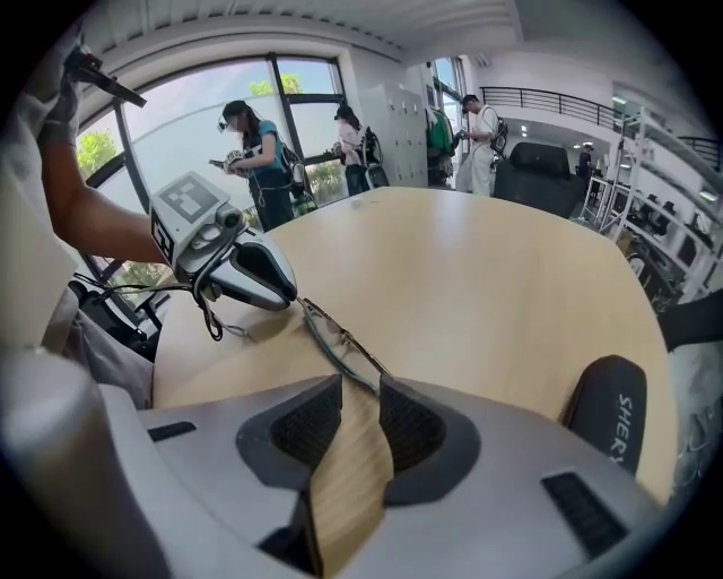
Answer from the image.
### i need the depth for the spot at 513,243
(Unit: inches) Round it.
10 inches.

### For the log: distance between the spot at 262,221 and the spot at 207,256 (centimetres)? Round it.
128 centimetres.

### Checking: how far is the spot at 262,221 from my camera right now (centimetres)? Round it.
116 centimetres.

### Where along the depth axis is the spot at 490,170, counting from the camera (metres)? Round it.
1.44 metres.

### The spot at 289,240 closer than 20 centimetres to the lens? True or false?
False.

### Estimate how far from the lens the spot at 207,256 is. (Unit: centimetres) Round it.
15 centimetres.

